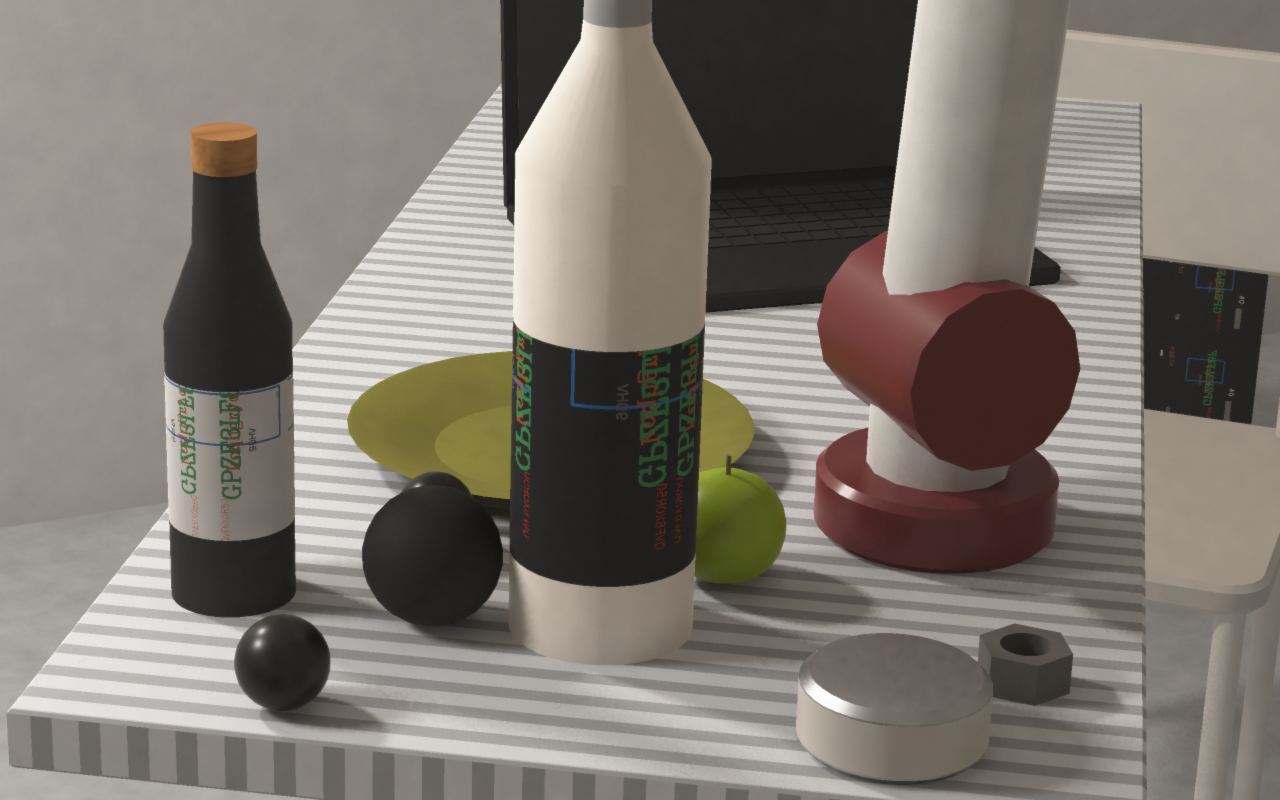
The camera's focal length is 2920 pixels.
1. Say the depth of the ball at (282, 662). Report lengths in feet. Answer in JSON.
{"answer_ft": 4.2}
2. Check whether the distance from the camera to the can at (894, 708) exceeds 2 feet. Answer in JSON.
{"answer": true}
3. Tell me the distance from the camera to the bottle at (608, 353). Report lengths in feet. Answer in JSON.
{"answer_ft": 4.3}
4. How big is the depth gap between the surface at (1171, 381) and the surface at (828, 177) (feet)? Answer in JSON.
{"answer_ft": 5.6}
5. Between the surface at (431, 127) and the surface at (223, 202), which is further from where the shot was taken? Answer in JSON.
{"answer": "surface at (431, 127)"}
